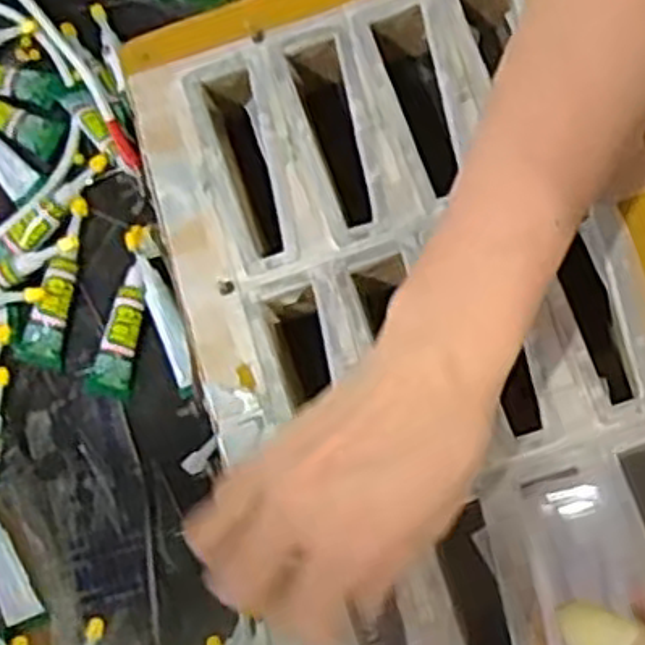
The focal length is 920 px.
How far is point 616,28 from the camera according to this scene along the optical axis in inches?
12.58

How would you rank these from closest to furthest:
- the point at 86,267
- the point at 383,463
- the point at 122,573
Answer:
the point at 383,463
the point at 122,573
the point at 86,267

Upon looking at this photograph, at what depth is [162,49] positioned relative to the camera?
0.462 metres

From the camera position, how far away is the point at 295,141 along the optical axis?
1.409 feet

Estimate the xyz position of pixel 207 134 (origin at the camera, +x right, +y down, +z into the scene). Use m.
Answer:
(-0.048, -0.082, 0.443)

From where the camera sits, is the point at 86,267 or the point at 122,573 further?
the point at 86,267

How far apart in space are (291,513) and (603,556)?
0.118m

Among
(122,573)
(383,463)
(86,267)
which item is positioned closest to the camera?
(383,463)

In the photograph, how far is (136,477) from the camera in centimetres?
44.0

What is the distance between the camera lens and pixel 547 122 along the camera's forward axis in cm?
32.3

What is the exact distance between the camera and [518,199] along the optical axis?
12.77 inches

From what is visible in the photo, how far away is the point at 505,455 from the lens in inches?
14.29

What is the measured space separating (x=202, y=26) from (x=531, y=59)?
182 mm

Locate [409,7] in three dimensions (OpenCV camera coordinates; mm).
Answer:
(43, -142, 436)

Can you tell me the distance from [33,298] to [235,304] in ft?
0.354

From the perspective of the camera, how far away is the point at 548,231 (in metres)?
0.324

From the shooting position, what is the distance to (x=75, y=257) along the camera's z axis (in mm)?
473

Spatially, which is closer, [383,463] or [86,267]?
[383,463]

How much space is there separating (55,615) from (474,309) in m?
0.242

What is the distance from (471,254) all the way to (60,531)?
0.789ft

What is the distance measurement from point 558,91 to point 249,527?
0.614ft

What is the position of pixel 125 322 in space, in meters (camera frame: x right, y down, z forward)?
(-0.088, 0.002, 0.454)
